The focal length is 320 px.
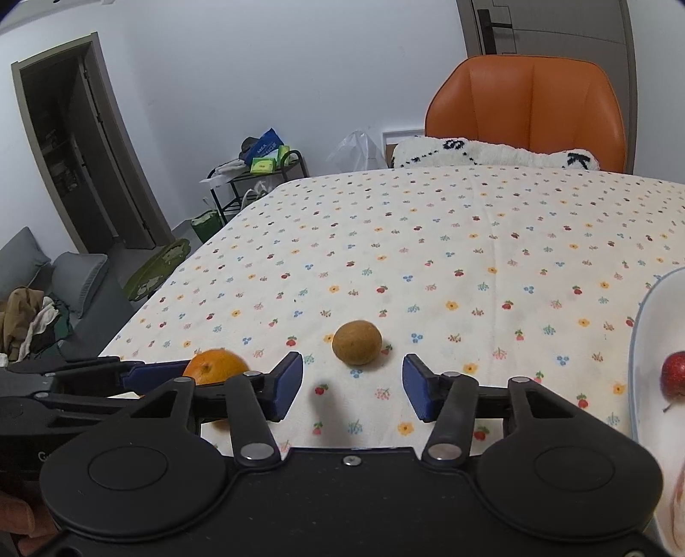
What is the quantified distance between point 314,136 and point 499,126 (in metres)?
1.312

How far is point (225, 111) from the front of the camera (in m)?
1.749

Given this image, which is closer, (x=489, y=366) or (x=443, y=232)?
(x=489, y=366)

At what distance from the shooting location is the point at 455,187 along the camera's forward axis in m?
0.343

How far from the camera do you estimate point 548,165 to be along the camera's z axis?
504mm

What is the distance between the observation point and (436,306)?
204 millimetres

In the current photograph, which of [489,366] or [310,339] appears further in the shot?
[310,339]

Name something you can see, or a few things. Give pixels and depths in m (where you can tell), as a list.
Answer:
- brown kiwi-like fruit [356, 342]: 0.172 m
- small red fruit [673, 376]

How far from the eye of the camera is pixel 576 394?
0.420 feet

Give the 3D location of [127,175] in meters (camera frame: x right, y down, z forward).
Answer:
(-1.885, -0.898, 2.081)

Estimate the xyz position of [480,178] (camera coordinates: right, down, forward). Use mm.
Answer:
(157, -129, 355)

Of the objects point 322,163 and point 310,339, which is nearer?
point 310,339

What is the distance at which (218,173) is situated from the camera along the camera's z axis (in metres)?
1.793

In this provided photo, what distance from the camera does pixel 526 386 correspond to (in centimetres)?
8.1

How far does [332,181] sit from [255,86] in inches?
63.98

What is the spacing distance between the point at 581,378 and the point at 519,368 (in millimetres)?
37

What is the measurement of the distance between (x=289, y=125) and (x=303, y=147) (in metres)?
0.164

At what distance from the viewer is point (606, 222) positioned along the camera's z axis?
23.0 cm
